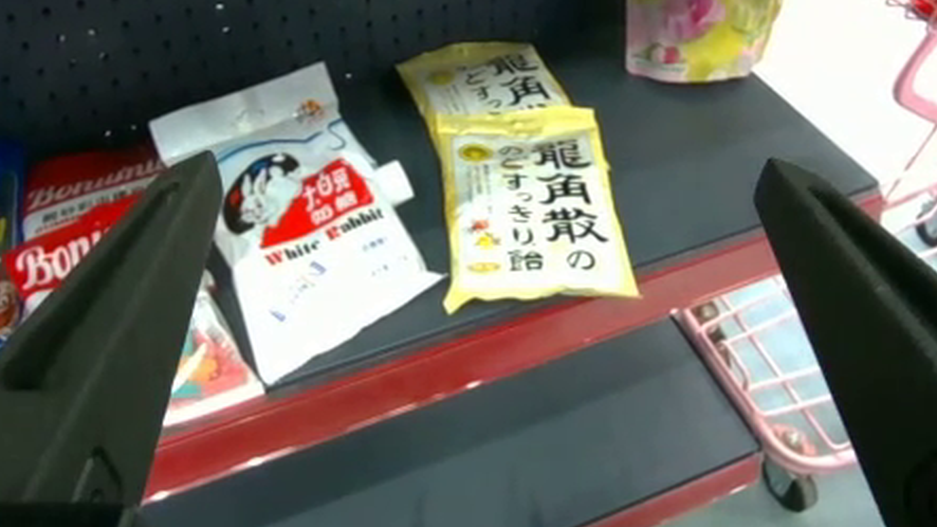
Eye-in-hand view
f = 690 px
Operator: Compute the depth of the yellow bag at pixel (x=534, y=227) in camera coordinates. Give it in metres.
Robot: Estimated at 0.49 meters.
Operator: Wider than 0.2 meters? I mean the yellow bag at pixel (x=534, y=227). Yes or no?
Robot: No
